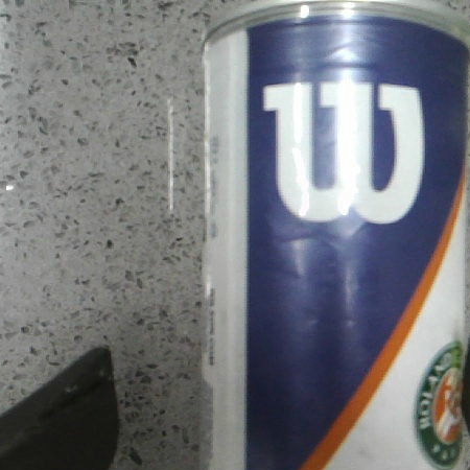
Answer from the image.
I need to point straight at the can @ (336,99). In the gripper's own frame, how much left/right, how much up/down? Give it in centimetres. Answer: 0.8 to the right, then 6.1 up
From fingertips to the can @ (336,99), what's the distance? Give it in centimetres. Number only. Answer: 6.2
